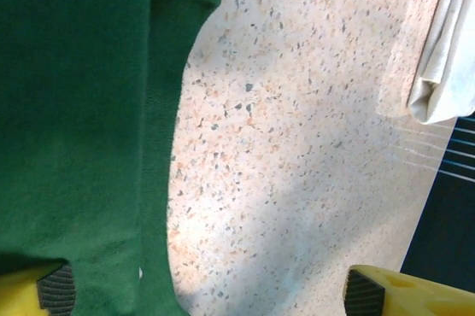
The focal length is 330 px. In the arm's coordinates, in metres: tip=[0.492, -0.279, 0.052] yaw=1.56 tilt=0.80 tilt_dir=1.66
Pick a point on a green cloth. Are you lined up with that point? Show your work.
Green cloth: pixel (60, 51)
Spot straight below the gripper: (145, 236)
Gap right in the picture ≈ -0.020 m
Gap up in the picture ≈ 0.062 m
Picture right, in the arm's axes = (cos(yaw), sin(yaw)) = (cos(1.56), sin(1.56)) = (0.011, 1.000)
Picture up, in the arm's axes = (-sin(yaw), cos(yaw)) = (-1.000, 0.011)
Move = gap right * picture right + gap up * picture up = -0.020 * (0.011, 1.000) + 0.062 * (-1.000, 0.011) = (-0.062, -0.019) m
Goal = tip + move = (0.492, -0.279) + (-0.062, -0.019) = (0.430, -0.298) m
Length of the move = sqrt((-0.062)^2 + (-0.019)^2) = 0.065 m
Lined up (within 0.02 m)? 0.065 >= 0.02, so no
